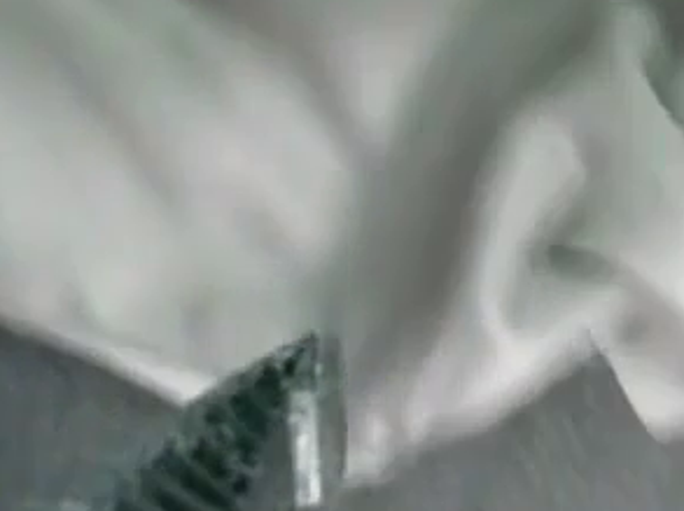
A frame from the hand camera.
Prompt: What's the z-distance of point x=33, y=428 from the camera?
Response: About 20 centimeters.

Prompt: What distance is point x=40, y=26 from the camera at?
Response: About 17 centimeters.

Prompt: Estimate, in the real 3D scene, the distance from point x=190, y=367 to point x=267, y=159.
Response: About 4 centimeters.

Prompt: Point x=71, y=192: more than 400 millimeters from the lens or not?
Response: Nope.

